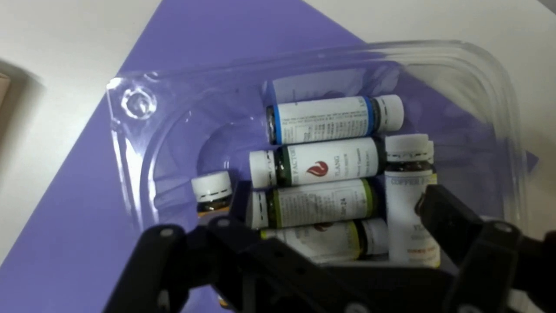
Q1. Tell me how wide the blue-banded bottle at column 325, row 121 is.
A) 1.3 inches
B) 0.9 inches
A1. B

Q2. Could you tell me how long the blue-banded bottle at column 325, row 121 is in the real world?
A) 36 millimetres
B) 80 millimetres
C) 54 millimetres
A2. B

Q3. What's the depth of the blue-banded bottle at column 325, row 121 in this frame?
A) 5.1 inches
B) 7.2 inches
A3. B

